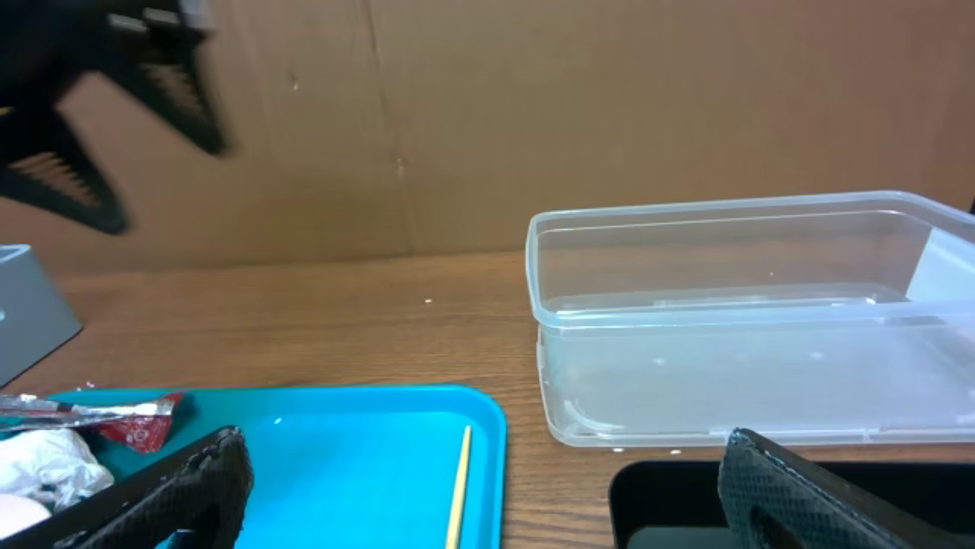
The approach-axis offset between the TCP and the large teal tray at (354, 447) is 197 mm.
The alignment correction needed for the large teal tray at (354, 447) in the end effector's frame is 94 mm left and 189 mm down.
